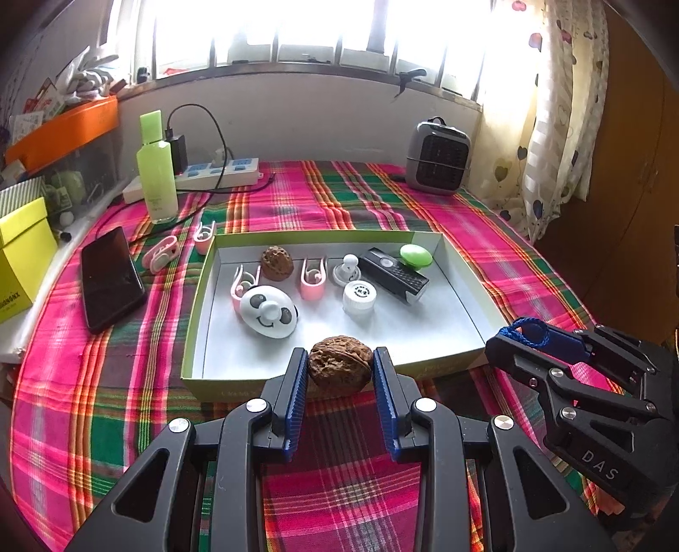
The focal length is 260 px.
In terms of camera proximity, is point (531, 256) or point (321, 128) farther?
point (321, 128)

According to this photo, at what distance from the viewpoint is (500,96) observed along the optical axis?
18.55 inches

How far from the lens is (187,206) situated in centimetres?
32.8

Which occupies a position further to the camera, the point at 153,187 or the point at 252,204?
the point at 252,204

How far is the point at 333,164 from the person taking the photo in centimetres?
49.6

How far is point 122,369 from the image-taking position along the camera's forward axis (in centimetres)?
14.8

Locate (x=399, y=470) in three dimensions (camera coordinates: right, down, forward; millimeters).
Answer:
(38, 115, 133)

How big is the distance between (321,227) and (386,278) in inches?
4.77

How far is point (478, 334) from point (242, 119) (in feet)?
1.923

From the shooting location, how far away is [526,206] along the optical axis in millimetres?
513

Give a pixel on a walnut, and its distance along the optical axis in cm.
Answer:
(341,363), 10.7 cm

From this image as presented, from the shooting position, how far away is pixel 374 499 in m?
0.118

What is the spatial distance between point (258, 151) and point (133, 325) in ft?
1.585

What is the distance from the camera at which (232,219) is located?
11.90 inches

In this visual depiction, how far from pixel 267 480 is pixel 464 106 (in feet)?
2.775

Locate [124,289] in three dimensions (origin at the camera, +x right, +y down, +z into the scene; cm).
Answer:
(-21.0, 0.1, 19.1)

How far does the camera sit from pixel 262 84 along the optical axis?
1.359 ft

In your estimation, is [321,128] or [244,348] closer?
[244,348]
